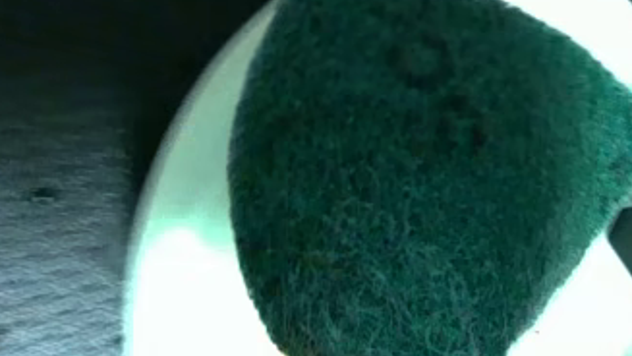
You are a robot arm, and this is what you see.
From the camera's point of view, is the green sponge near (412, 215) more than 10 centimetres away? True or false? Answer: False.
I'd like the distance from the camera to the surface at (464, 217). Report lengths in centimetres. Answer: Approx. 7 centimetres.
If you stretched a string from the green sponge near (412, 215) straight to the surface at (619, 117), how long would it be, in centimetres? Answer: Approx. 3 centimetres.
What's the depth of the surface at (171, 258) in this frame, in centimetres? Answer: Approx. 15 centimetres.
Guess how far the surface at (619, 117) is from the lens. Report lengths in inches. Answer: Approx. 3 inches.
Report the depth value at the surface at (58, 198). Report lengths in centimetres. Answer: Approx. 15 centimetres.
